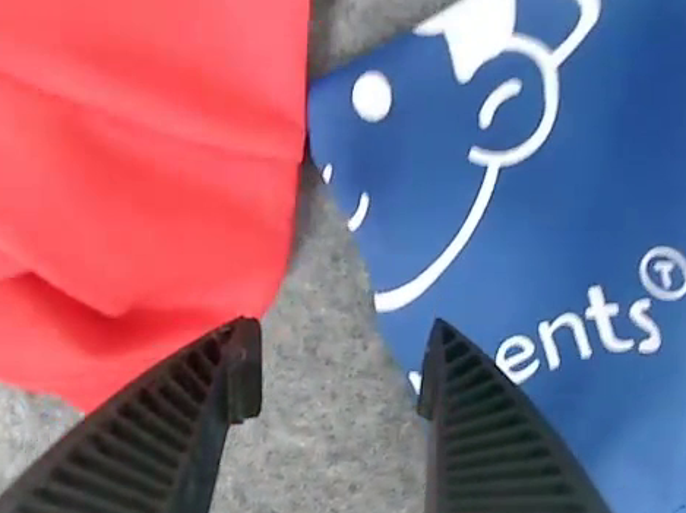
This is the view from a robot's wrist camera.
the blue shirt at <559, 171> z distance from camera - 156 mm
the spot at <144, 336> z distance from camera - 166 mm
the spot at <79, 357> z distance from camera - 164 mm
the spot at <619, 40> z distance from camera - 143 mm
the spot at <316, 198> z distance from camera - 181 mm
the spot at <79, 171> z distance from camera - 162 mm
